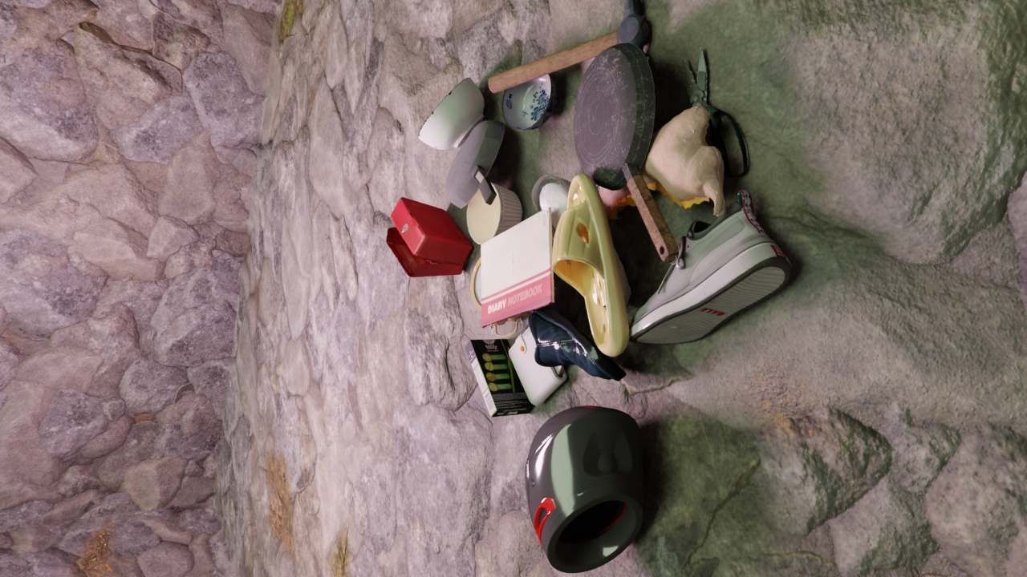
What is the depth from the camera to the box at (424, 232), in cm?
150.5
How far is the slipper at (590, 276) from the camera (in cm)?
102.4
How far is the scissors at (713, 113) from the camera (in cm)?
96.5
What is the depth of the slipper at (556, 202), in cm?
113.2
